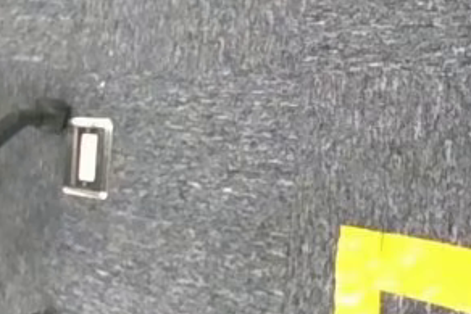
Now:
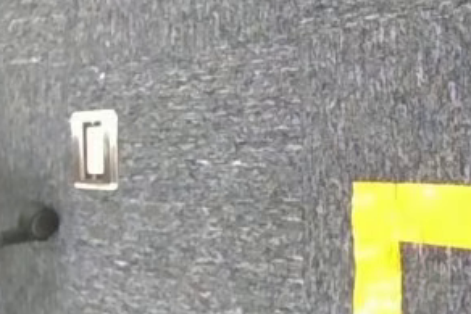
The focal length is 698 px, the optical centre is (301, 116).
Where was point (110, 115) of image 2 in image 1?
[106, 124]
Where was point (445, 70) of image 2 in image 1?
[444, 127]
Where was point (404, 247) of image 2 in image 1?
[385, 296]
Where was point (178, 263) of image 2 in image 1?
[159, 281]
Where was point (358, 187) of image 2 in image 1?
[346, 231]
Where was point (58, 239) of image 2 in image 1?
[42, 240]
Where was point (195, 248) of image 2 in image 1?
[178, 269]
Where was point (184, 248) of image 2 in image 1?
[167, 267]
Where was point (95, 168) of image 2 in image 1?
[86, 175]
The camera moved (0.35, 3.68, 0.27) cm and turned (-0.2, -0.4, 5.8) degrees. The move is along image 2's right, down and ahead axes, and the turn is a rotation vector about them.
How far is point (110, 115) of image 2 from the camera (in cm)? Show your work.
Same point in image 1: (106, 124)
Lens distortion: small
Without the rotation = (106, 124) rotated by (0.2, 0.4, -5.8) degrees = (113, 141)
Parallax in y = 141 − 115 = 26 px
Pixels from centre = 141 − 116 = 25 px
Depth = (focal length × move down − pixels from centre × move ahead) ÷ parallax = (698 × 3.68 − 25 × 0.27) ÷ 26 = (2568.64 − 6.75) ÷ 26 = 2561.89 ÷ 26 = 98.5 cm
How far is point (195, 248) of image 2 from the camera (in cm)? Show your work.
Same point in image 1: (178, 269)
Lens distortion: small
Without the rotation = (178, 269) rotated by (0.2, 0.4, -5.8) degrees = (199, 278)
Parallax in y = 278 − 248 = 30 px
Pixels from centre = 278 − 116 = 162 px
Depth = (focal length × move down − pixels from centre × move ahead) ÷ parallax = (698 × 3.68 − 162 × 0.27) ÷ 30 = (2568.64 − 43.74) ÷ 30 = 2524.9 ÷ 30 = 84.2 cm
